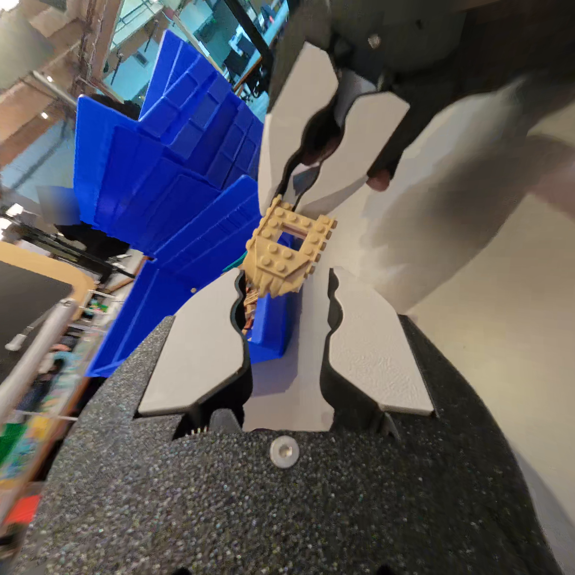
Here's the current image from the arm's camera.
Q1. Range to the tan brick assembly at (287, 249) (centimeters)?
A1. Looks like 12.5 centimeters.

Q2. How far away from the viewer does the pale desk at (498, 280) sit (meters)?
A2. I'd say 0.160 meters.

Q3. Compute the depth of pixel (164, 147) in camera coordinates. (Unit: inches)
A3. That's 11.4 inches.

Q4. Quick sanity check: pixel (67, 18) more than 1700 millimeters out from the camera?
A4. yes

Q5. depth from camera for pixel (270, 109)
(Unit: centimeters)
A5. Estimated at 13.7 centimeters.

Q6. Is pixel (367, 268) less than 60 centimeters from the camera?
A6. yes

